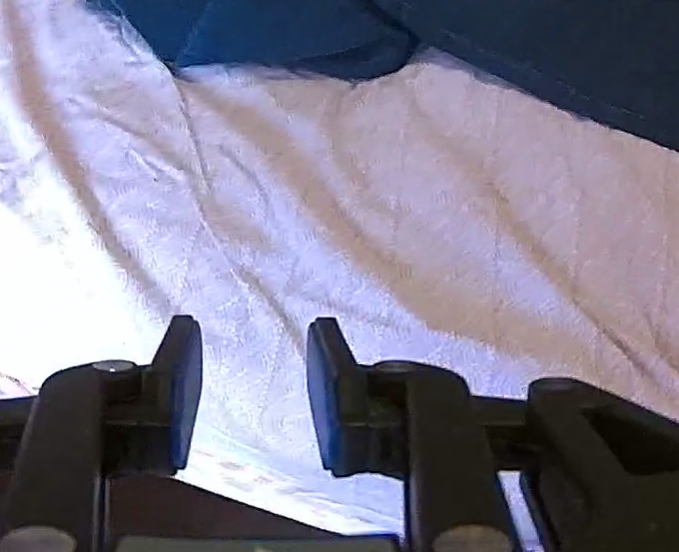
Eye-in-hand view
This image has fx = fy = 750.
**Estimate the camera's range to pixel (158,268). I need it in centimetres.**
51.3

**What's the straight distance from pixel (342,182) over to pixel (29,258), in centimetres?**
23.6

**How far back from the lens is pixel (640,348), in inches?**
19.7

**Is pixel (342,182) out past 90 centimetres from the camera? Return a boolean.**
false

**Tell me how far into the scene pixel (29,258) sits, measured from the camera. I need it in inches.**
20.2

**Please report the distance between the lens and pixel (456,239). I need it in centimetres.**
52.9

